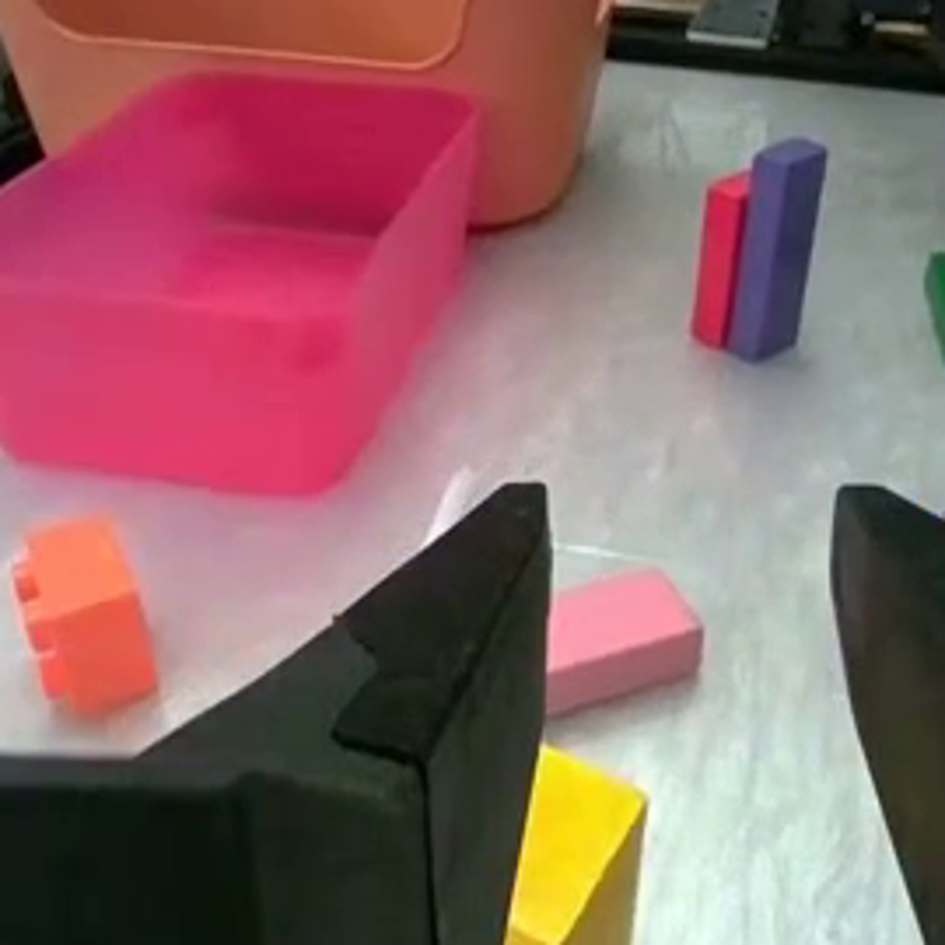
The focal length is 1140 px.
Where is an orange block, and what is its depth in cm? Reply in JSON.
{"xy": [82, 617], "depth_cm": 24.7}
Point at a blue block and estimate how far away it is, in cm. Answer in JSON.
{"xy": [792, 162], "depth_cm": 37.0}
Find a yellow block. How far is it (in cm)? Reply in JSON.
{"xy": [572, 915], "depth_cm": 15.7}
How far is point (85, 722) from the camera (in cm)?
25.8
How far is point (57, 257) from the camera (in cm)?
38.4
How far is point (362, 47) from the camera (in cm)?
60.7
